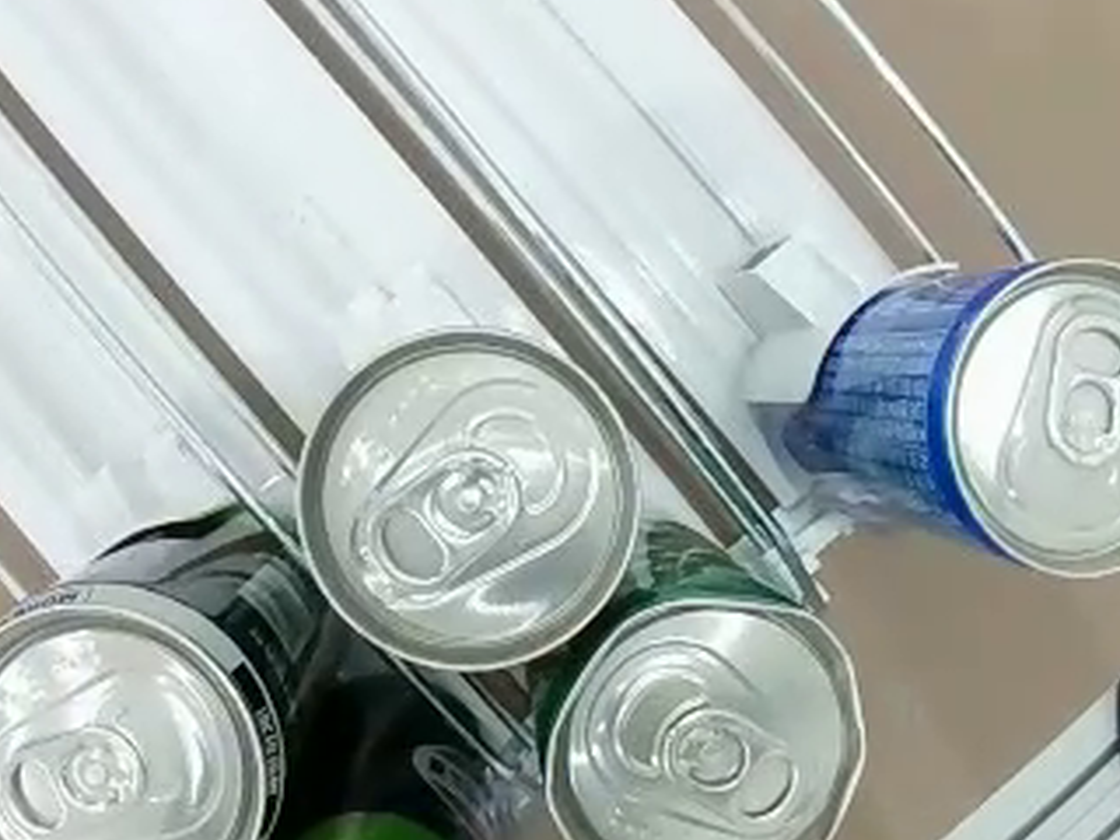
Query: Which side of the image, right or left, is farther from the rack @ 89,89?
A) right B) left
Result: A
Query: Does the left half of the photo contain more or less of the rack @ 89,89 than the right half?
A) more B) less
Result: A
